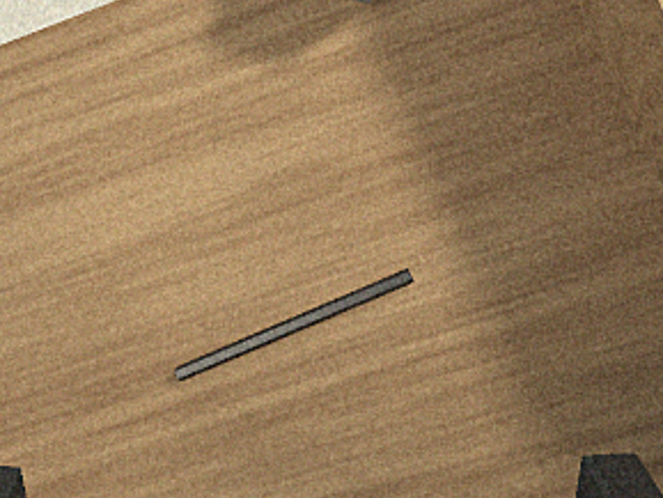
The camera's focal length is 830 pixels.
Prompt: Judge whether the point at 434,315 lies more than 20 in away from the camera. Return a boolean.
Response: false

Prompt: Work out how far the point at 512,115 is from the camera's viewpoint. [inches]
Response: 8.2 in

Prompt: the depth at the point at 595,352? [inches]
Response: 8.1 in

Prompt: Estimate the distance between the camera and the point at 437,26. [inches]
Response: 8.3 in

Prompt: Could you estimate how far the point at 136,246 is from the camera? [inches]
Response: 8.6 in

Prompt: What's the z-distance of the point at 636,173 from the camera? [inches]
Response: 8.1 in

